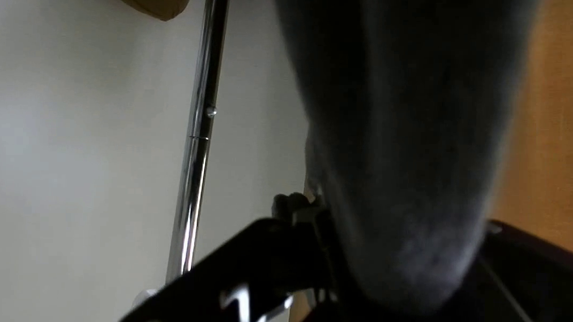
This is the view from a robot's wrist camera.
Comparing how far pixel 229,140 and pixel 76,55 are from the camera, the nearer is pixel 76,55.
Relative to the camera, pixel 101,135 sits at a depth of 5.0 ft.
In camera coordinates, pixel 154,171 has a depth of 5.8 ft.
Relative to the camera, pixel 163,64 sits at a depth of 5.7 ft.
